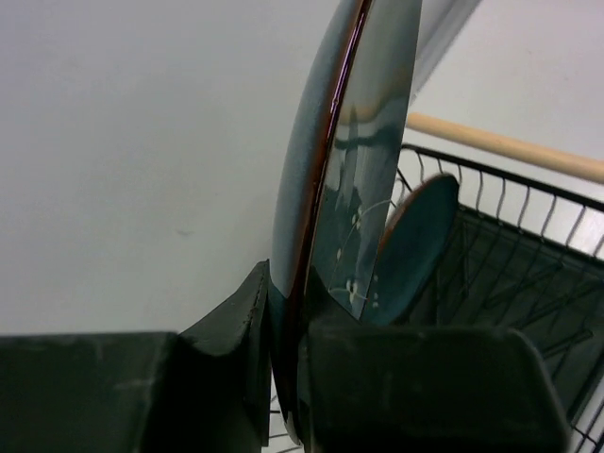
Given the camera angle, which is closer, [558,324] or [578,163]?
[578,163]

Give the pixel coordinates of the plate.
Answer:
[355,142]

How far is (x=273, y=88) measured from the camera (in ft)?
1.884

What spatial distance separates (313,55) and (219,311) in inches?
23.21

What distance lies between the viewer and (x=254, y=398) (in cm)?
8.7

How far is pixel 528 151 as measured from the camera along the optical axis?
0.351m

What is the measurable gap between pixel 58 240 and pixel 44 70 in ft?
0.650

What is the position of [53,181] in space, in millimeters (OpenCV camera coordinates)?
(-294, -53, 427)

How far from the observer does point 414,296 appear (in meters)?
0.545

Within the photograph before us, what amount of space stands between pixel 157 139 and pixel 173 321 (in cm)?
31.7

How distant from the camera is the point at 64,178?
0.434 m

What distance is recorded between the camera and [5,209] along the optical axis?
40.8 centimetres

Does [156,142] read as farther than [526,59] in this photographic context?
No

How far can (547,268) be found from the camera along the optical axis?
0.479 m

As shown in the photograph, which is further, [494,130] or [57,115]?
[494,130]

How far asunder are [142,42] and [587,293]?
616 mm

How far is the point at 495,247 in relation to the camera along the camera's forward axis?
0.519m

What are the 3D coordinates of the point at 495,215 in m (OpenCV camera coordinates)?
(0.291, -0.017, 0.563)
